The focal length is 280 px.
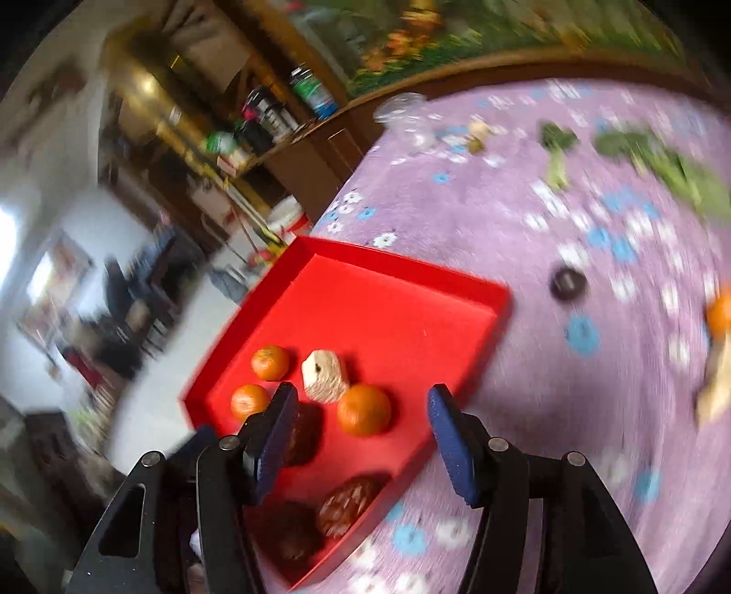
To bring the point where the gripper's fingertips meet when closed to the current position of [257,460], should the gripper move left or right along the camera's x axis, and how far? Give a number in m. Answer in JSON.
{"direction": "left", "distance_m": 0.031}

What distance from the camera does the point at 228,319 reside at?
2.113 meters

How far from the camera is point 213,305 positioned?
2.449 meters

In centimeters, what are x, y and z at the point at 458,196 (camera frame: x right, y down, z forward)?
(10.4, -12.7, 26.8)

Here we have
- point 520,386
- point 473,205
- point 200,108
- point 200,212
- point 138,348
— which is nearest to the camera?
point 520,386

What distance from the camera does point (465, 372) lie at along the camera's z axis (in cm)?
13.7

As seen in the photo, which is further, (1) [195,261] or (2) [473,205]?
(1) [195,261]

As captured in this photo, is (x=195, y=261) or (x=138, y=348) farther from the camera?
(x=195, y=261)

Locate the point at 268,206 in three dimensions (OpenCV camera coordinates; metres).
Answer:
(-0.709, -0.830, 1.953)

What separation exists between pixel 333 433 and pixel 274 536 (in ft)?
0.293

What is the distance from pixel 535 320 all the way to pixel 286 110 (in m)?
1.752

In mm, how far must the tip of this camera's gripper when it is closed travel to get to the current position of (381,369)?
73

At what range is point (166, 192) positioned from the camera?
263.8 centimetres

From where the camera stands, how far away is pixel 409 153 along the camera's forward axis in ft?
1.244

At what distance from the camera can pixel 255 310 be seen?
29.4 centimetres

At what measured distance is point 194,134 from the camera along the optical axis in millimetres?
1402

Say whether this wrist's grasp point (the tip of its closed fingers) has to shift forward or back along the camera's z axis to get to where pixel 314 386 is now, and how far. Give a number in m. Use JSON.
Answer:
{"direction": "forward", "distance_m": 0.058}

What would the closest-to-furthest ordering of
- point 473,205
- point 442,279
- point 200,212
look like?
point 442,279
point 473,205
point 200,212

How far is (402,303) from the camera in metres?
0.223

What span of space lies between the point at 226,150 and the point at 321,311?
1800mm

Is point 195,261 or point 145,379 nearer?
point 145,379

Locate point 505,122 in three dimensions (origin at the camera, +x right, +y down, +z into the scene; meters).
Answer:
(0.218, -0.290, 0.306)

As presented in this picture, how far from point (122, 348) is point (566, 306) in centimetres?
383.4

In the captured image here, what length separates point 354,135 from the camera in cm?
123.4

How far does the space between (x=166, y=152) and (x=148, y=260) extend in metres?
1.577

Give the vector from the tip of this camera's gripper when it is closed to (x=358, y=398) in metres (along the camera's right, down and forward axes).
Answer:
(-0.003, 0.015, 0.038)

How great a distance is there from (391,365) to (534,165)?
26.4 cm
